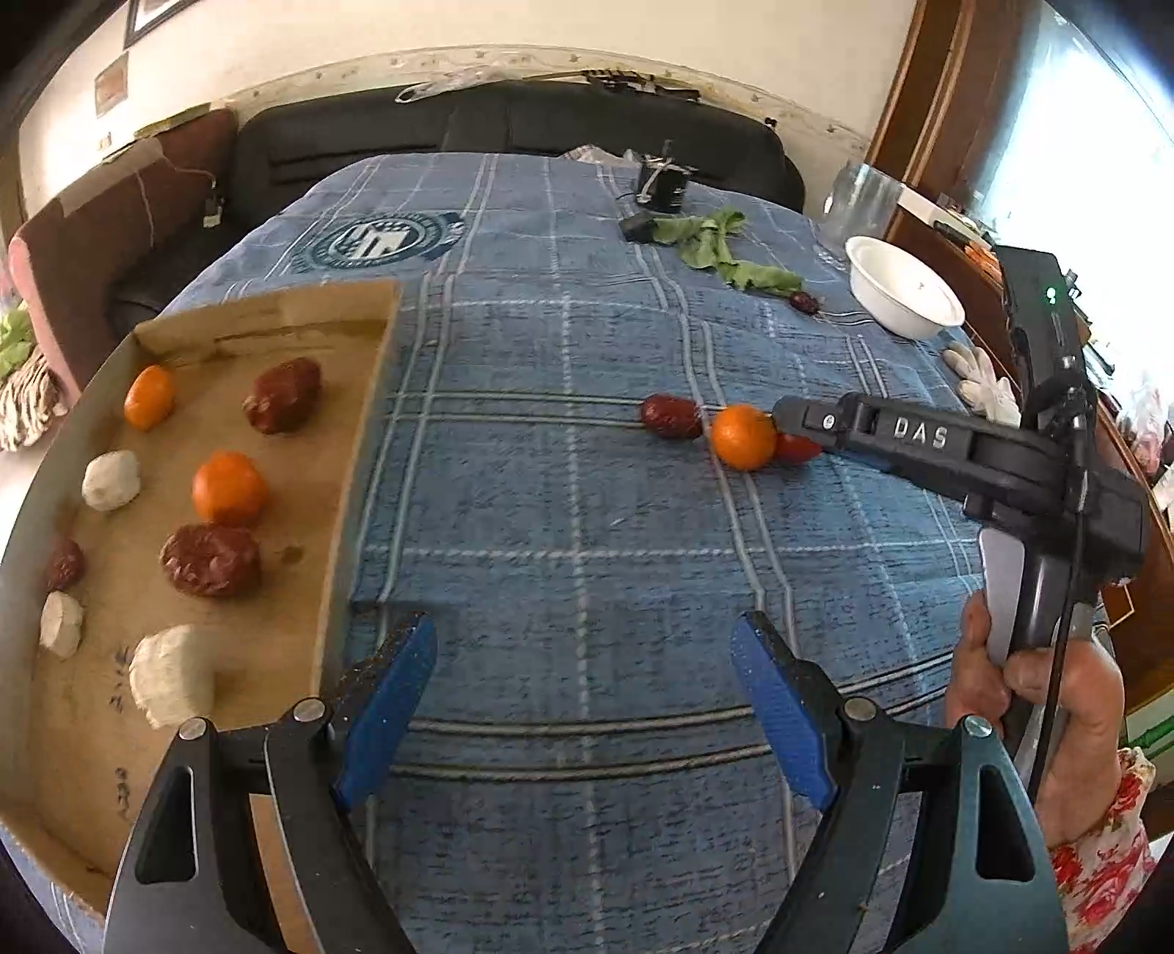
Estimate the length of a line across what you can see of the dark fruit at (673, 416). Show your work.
Actual size ≈ 2.9 cm
Opposite edges: (639, 415), (699, 418)
Apparent size = sqrt((699 - 639)^2 + (418 - 415)^2) = 60 px
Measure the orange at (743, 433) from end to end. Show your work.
Actual size ≈ 3.1 cm
Opposite edges: (743, 404), (743, 470)
Apparent size = 470 - 404 = 66 px
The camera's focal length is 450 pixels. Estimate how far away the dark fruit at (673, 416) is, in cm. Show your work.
Depth = focal length * actual size / apparent size = 450 * 2.9 / 60 = 21.8 cm
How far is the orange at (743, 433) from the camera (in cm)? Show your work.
Depth = focal length * actual size / apparent size = 450 * 3.1 / 66 = 21.1 cm
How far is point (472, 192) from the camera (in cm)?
40.1
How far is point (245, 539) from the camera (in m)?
0.125
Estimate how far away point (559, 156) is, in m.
0.917
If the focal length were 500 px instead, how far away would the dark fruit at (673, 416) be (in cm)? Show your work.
Depth = focal length * actual size / apparent size = 500 * 2.9 / 60 = 24.2 cm
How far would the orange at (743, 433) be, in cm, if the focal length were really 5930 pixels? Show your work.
Depth = focal length * actual size / apparent size = 5930 * 3.1 / 66 = 278.5 cm
